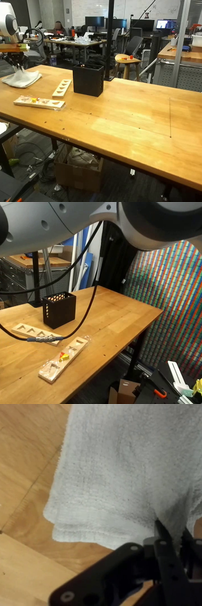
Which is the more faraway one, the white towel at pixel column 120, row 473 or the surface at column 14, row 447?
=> surface at column 14, row 447
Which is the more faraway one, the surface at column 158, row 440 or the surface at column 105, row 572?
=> surface at column 158, row 440
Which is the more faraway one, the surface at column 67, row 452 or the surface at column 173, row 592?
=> surface at column 67, row 452
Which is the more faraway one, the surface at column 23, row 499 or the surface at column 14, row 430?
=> surface at column 23, row 499
